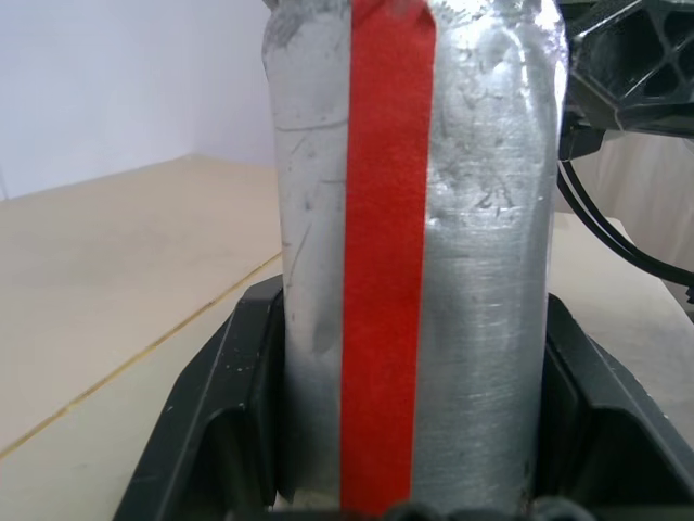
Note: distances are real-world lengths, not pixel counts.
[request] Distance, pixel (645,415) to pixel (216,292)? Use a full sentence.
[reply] From pixel (645,415) to pixel (216,292) it is 31.0 centimetres.
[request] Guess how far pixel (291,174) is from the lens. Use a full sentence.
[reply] Relative to the camera, pixel (291,174) sits at a depth of 6.1 centimetres.
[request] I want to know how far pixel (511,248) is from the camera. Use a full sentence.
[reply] The range from the camera to pixel (511,248) is 5.8 centimetres.
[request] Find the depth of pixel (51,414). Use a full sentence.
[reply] Pixel (51,414) has a depth from the camera of 21.7 centimetres.
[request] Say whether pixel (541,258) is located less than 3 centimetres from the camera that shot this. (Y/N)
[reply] N
